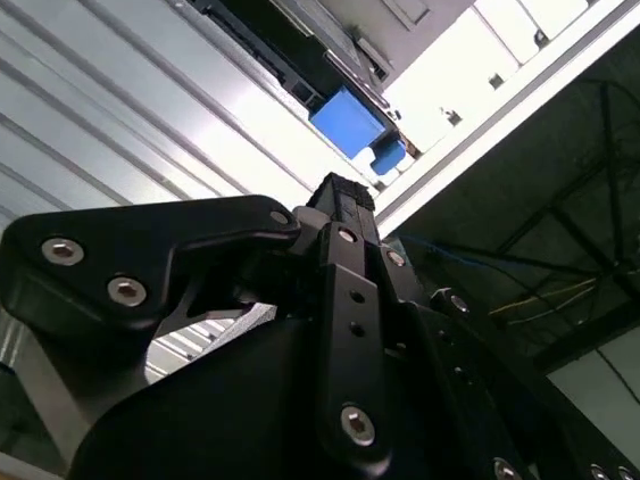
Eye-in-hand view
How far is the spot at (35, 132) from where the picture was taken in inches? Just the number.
14
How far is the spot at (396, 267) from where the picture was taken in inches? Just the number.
5
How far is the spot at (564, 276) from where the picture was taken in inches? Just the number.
57
